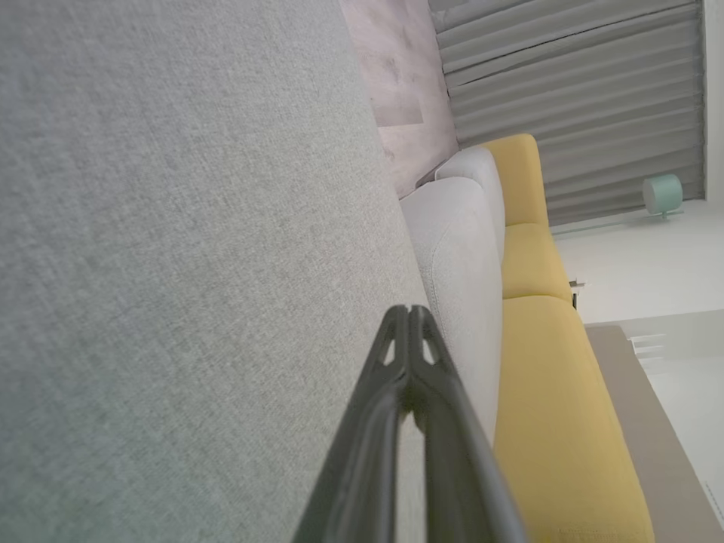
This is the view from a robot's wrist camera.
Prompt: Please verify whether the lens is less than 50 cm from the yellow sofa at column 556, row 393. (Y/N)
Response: N

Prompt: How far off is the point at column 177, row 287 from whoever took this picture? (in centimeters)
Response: I'd estimate 13.0 cm.

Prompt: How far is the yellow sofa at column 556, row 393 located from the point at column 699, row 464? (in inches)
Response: Close to 31.4 in.

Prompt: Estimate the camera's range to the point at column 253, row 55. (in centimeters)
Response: Looks like 19.2 cm.

